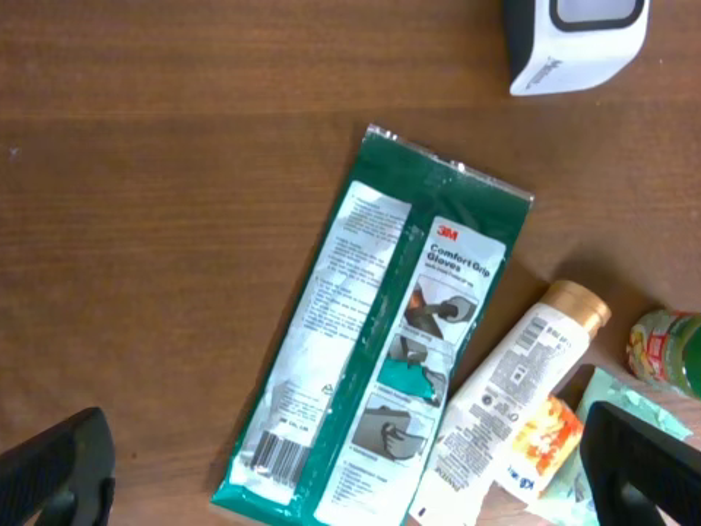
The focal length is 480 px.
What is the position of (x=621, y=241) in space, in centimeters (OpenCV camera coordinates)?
(23.7, -1.9, 41.1)

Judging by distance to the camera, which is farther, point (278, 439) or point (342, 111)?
point (342, 111)

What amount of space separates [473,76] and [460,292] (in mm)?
184

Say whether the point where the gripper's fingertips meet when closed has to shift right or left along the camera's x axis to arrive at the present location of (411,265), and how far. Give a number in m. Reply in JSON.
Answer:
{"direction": "right", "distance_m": 0.047}

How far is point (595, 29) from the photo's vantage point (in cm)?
34.3

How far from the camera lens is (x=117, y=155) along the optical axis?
1.148ft

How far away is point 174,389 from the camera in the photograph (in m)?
0.349

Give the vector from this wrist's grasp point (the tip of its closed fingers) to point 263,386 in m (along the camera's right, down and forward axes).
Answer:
(-0.063, 0.057, 0.255)

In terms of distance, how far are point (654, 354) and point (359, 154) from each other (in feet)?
0.922

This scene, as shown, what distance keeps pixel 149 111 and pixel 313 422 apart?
262 millimetres

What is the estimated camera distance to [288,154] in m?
0.370

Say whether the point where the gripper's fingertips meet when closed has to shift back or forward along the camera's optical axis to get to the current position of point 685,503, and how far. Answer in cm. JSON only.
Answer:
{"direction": "back", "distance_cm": 2.8}

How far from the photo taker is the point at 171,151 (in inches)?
14.02

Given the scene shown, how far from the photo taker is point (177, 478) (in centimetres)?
34.7

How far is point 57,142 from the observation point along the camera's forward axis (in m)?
0.344

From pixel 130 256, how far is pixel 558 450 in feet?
1.177

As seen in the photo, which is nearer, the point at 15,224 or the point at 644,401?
the point at 15,224

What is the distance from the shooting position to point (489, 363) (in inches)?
14.28

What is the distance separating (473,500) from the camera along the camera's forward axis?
1.096 feet

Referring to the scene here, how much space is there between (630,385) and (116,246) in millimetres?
433

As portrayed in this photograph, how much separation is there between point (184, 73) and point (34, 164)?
12.8 cm

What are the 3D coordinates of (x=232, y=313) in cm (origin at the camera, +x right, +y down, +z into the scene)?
(-8.8, 3.8, 35.7)

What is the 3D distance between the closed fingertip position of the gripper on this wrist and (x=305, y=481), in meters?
0.279

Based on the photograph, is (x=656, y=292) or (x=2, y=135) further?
(x=656, y=292)

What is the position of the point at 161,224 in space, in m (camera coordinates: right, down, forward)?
(-0.141, -0.029, 0.352)
